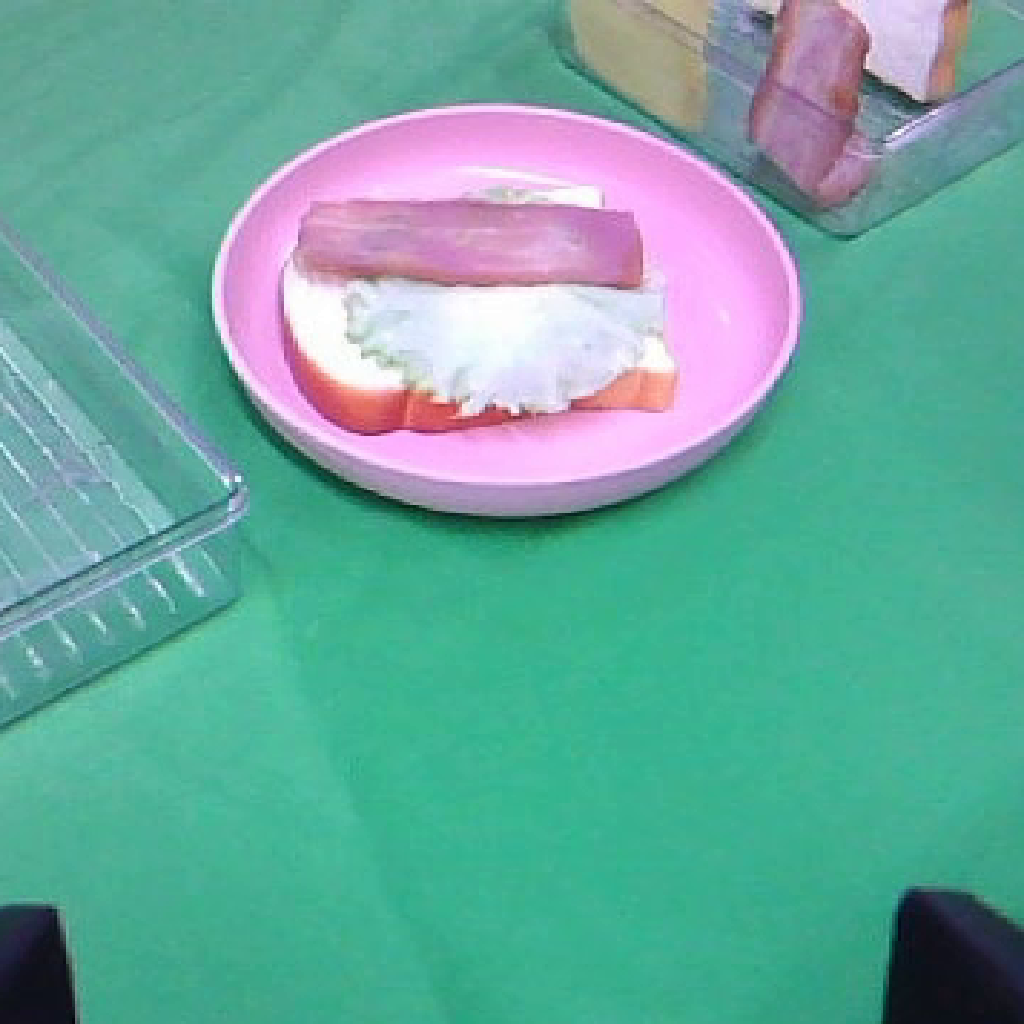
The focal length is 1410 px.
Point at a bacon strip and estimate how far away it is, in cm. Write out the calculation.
Location: (431, 242)
Opposite edges: (299, 238), (641, 244)
Apparent span = sqrt((641 - 299)^2 + (244 - 238)^2) = 342 px
Real span: about 12.6 cm
Depth = focal length * real span / apparent span = 1410 * 12.6 / 342 = 51.9 cm
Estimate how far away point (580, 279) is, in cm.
51.5
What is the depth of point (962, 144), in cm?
58.6
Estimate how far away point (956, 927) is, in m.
0.108
